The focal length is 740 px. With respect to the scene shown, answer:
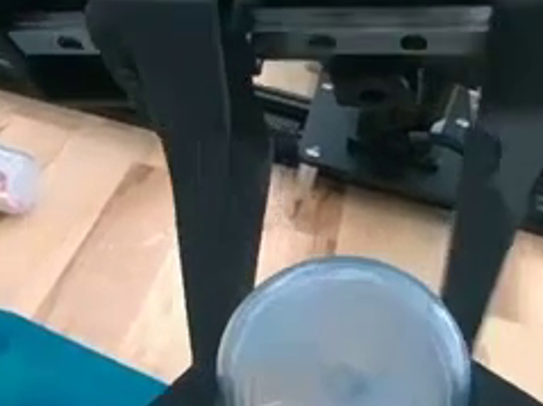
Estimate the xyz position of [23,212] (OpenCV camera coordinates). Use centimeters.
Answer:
(-14.1, 0.6, 41.9)

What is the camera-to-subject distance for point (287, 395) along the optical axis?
9.6 cm

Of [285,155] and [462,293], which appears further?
[285,155]

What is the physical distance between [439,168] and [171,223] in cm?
19.5

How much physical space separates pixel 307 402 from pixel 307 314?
0.039ft

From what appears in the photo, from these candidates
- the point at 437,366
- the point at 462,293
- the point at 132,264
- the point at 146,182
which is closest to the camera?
the point at 437,366

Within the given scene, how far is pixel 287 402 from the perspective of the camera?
0.314ft

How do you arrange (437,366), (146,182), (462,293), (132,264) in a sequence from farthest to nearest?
(146,182) → (132,264) → (462,293) → (437,366)

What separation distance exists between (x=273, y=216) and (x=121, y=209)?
0.095 metres

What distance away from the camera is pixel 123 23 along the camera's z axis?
14.9cm

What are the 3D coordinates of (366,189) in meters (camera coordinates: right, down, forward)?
(0.066, -0.009, 0.509)

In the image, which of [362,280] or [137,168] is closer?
[362,280]

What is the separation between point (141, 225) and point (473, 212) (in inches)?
12.02

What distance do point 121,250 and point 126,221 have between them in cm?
2.7

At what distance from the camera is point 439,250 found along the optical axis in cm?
47.3

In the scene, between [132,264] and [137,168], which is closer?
[132,264]

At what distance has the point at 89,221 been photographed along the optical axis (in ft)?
1.395

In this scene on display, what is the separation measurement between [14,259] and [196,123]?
0.266m

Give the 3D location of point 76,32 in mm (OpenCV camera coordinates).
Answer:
(-44, -38, 168)

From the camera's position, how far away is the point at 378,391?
0.095 m

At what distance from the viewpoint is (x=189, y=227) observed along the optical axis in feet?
0.507

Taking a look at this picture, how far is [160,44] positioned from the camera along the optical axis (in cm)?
14.9

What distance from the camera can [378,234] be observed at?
1.555ft
